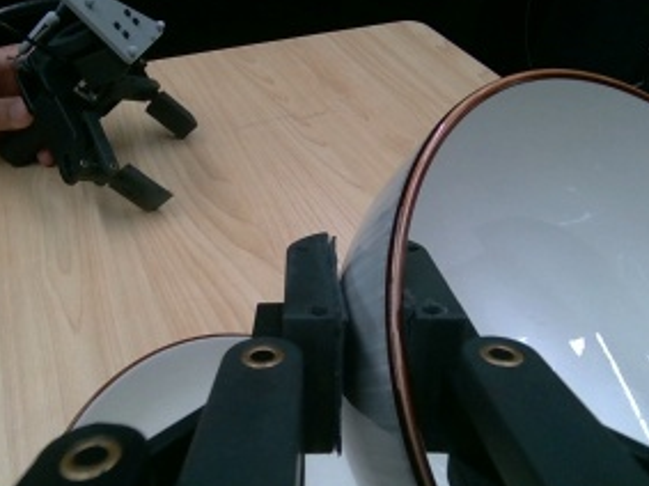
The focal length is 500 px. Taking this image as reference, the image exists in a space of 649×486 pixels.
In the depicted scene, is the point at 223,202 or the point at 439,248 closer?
the point at 439,248

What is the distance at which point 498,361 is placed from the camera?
0.069 meters

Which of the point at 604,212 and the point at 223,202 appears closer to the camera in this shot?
the point at 604,212

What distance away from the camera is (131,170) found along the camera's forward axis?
0.342 m

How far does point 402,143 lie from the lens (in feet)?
1.516

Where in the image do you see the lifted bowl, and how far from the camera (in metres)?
(629,276), 0.166 metres

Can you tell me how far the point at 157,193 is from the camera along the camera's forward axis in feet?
1.171

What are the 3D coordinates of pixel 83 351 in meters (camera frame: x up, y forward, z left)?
(-0.064, 0.288, 0.141)

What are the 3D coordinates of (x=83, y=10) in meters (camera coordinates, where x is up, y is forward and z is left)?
(0.141, 0.295, 0.145)

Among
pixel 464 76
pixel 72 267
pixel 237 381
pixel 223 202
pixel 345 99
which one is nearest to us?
pixel 237 381

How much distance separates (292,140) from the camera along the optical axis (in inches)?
17.71

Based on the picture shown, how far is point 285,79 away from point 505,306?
0.420m

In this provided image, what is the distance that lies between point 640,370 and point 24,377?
0.967ft

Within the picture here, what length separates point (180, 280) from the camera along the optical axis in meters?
0.330

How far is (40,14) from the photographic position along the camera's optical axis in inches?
12.93

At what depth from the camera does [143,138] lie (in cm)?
43.6

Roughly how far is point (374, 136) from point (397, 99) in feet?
0.244
